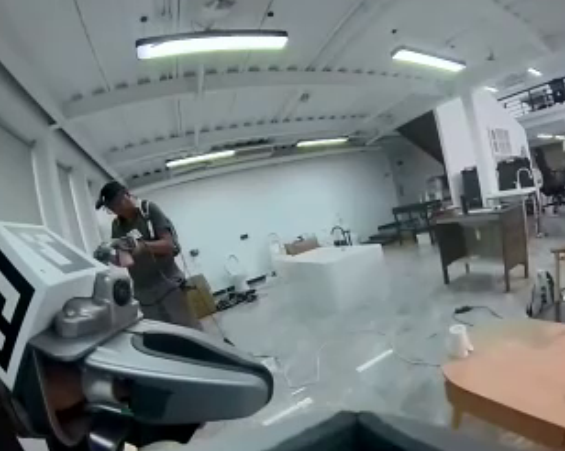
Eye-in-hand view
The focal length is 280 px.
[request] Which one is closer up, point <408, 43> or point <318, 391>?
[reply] point <318, 391>
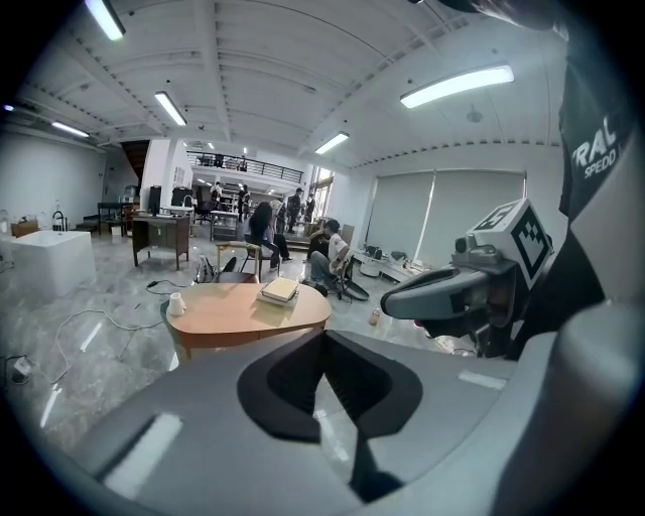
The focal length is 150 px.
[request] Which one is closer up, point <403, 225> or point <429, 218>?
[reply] point <429, 218>
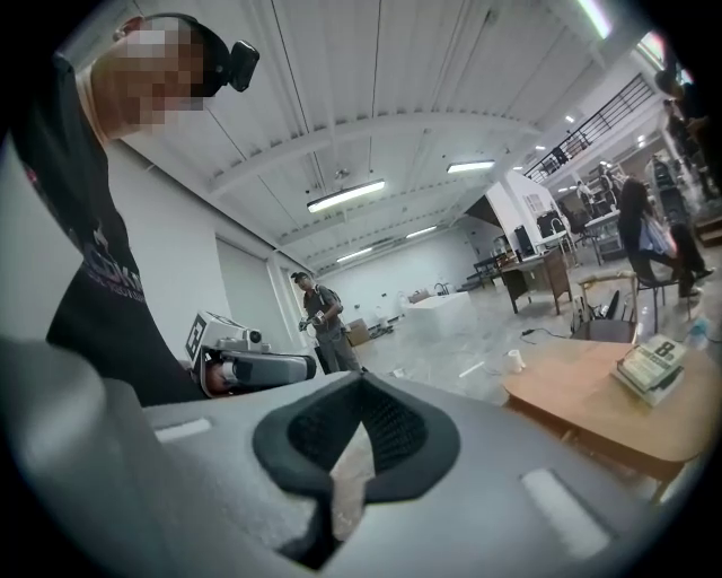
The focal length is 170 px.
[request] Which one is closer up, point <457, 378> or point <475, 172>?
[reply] point <457, 378>
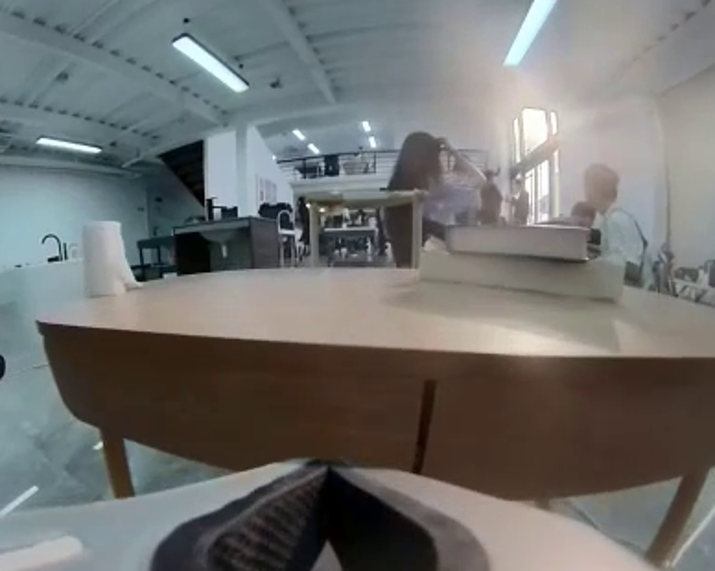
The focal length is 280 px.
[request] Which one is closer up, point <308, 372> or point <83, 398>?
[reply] point <308, 372>
